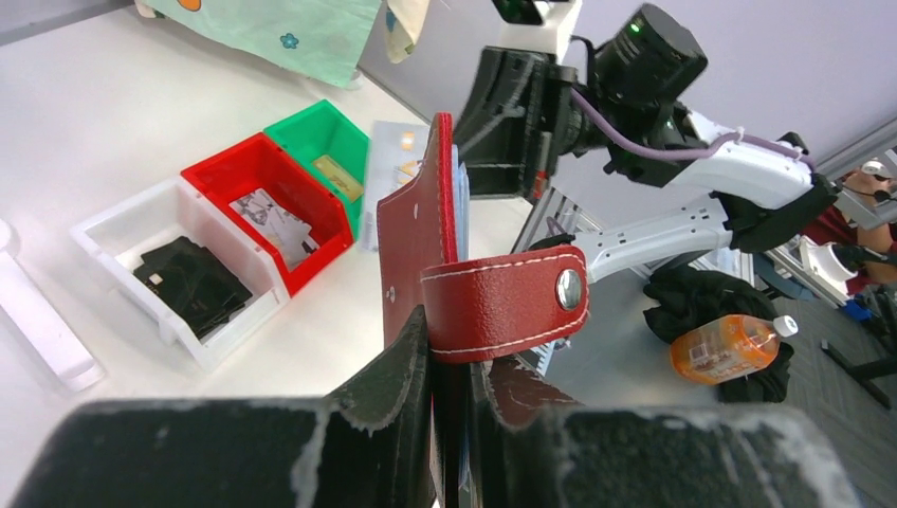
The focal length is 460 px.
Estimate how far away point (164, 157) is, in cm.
58.7
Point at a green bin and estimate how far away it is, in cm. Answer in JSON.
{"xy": [318, 137], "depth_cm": 67.9}
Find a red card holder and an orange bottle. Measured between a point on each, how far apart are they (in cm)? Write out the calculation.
Red card holder: pixel (506, 302), depth ≈ 9.6 cm
Orange bottle: pixel (727, 349), depth ≈ 75.5 cm
Gap in the image plane ≈ 46.4 cm
Depth gap = 75.5 − 9.6 = 65.9 cm
Total distance = √(gap in the image plane² + depth gap²) = √(46.4² + 65.9²) = 80.6 cm
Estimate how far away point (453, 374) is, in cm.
10.6
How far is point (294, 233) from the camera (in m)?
0.61
